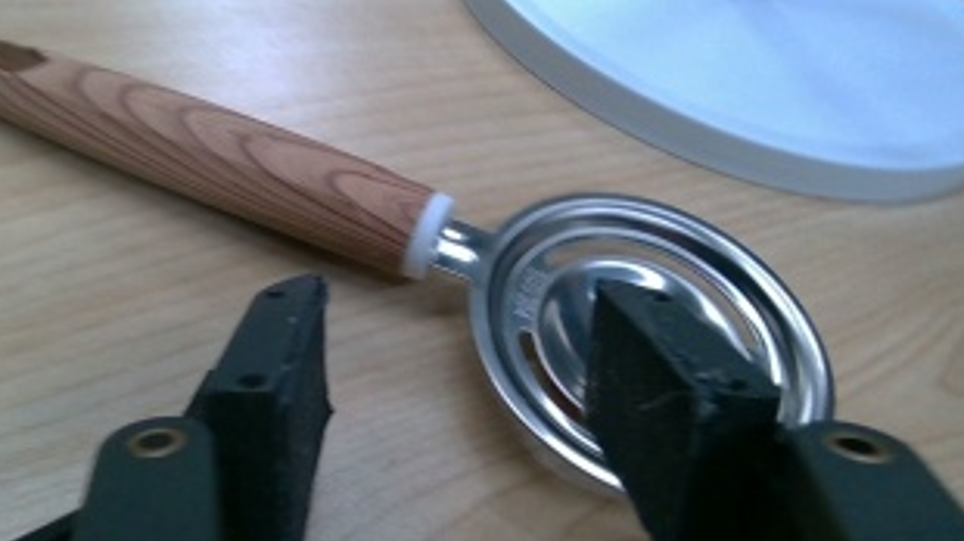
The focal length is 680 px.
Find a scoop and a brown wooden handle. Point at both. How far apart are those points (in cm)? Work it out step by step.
Scoop: at (586, 237), depth ≈ 14.7 cm
Brown wooden handle: at (268, 175), depth ≈ 13.3 cm
Gap across the image ≈ 6.7 cm
Depth gap = 14.7 − 13.3 = 1.4 cm
Distance = √(gap across the image² + depth gap²) = √(6.7² + 1.4²) = 6.8 cm
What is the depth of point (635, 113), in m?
0.19
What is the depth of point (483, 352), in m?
0.12
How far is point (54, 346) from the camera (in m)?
0.12
